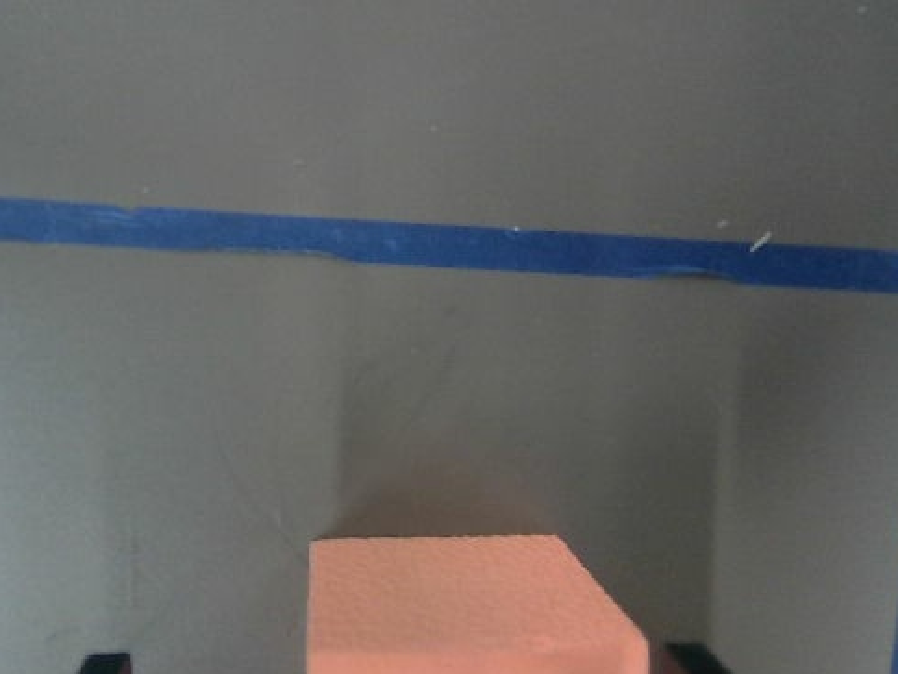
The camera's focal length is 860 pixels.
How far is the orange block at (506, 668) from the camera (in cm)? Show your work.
True size ≈ 5.8 cm
Edge pixels: (308, 668), (647, 668)
Size in the image = 647 - 308 = 339 px
Depth = focal length × true size / size in the image = 860 × 5.8 / 339 = 14.7 cm
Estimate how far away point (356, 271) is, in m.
0.200
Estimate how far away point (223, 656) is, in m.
0.210
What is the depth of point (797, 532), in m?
0.207
